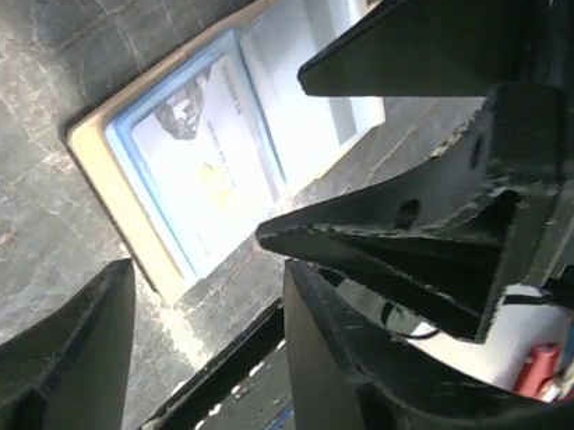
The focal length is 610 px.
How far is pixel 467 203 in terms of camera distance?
127 mm

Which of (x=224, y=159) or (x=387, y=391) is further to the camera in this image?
(x=224, y=159)

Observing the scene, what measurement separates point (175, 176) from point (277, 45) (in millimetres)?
72

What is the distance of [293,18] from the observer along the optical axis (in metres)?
0.261

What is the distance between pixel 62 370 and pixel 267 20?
202mm

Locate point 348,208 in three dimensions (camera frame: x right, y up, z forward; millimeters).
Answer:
(17, 2, 177)

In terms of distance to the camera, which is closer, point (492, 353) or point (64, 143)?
point (64, 143)

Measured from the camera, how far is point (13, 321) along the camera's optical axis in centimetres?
23.0

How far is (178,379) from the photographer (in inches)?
12.45

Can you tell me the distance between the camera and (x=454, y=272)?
18.1 cm

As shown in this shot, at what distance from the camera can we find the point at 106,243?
0.247m

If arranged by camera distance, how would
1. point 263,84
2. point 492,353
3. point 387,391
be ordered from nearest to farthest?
point 387,391 → point 263,84 → point 492,353

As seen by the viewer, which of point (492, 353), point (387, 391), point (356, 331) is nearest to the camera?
point (387, 391)

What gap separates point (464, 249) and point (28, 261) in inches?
6.17

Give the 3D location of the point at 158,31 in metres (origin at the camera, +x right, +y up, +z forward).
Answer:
(-0.049, 0.070, 0.225)

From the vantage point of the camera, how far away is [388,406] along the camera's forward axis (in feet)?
0.216

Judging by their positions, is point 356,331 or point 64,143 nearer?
point 356,331

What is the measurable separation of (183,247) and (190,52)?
8.5 cm

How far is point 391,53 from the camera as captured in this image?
221 mm

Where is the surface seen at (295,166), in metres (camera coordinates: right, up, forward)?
(0.003, 0.024, 0.302)

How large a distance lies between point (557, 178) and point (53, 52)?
16.2 cm

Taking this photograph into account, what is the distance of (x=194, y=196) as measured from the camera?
0.258 m

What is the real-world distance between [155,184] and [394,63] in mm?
103
